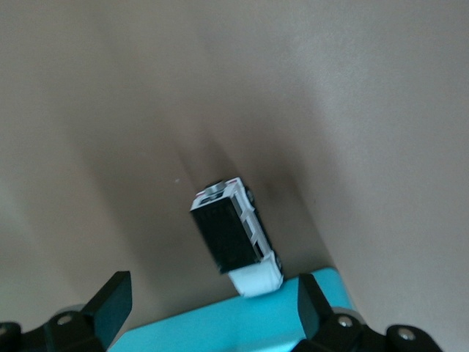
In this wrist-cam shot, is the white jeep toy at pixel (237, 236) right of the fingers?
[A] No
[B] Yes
[B] Yes
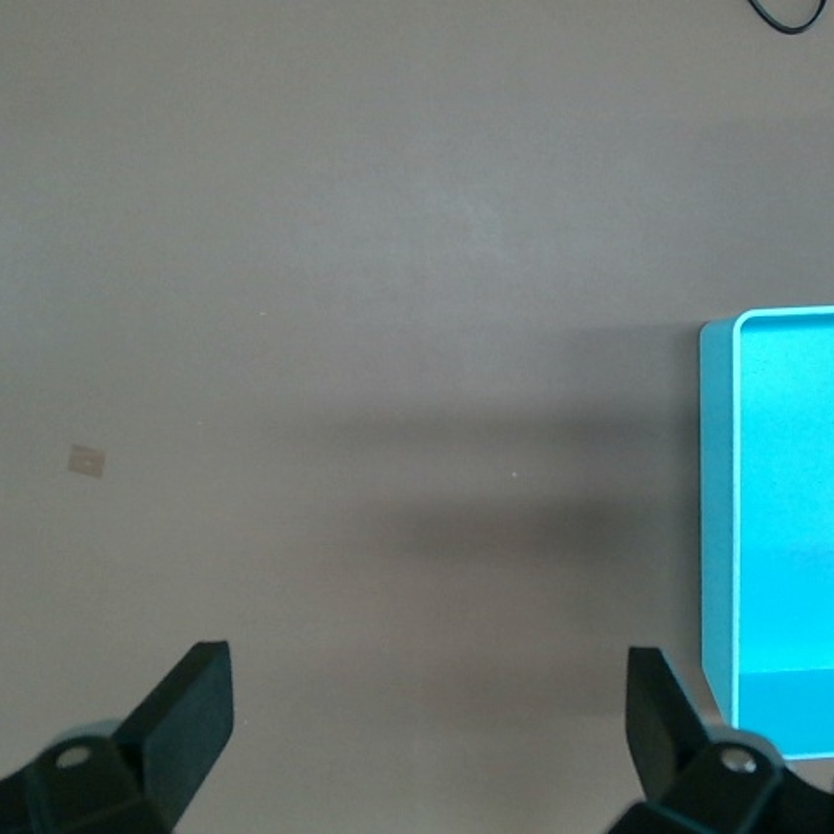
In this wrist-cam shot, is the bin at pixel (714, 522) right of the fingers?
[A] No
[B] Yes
[B] Yes
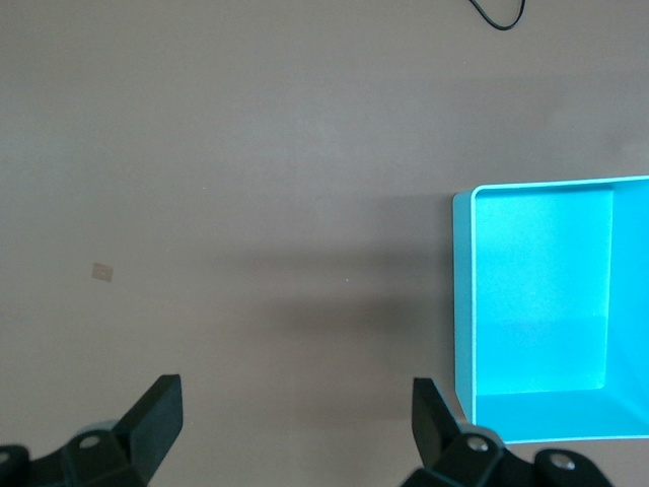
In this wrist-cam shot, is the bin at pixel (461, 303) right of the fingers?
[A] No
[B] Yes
[B] Yes
